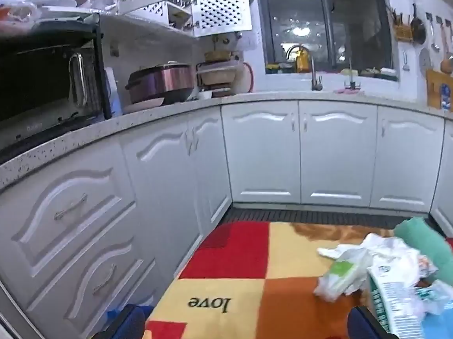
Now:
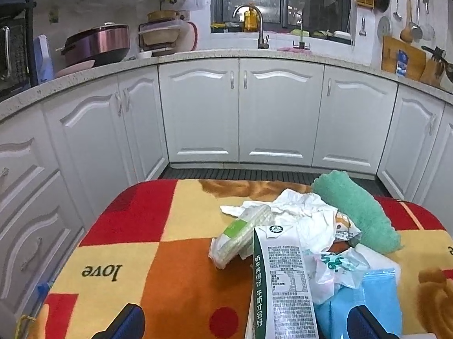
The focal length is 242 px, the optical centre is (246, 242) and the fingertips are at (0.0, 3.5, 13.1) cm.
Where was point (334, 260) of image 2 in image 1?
[425, 292]
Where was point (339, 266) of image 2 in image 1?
[427, 297]
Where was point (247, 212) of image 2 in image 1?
[348, 254]
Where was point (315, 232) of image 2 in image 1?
[405, 271]
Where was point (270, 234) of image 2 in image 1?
[381, 273]
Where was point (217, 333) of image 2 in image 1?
out of view
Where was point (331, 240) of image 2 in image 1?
[417, 277]
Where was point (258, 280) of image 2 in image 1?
[379, 308]
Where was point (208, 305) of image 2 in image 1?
[317, 334]
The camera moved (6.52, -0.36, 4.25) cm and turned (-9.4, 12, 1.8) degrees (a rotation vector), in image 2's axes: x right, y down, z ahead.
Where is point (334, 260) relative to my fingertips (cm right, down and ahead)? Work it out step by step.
Same point in image 1: (425, 292)
Lens distortion: too large to triangulate
Depth ~ 18.6 cm
Right of the camera ~ 7.2 cm
Down from the camera ~ 1.5 cm
From the fingertips = (right, down, depth) - fingertips = (7.2, 1.5, 18.6) - (0.0, 3.5, 13.1) = (7.2, -2.0, 5.5) cm
Between the fingers? no
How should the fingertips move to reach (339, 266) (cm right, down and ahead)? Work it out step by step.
Same point in image 1: (427, 297)
Lens distortion: too large to triangulate
Depth ~ 18.5 cm
Right of the camera ~ 7.5 cm
Down from the camera ~ 2.0 cm
From the fingertips = (right, down, depth) - fingertips = (7.5, 2.0, 18.5) - (0.0, 3.5, 13.1) = (7.5, -1.5, 5.4) cm
Between the fingers? no
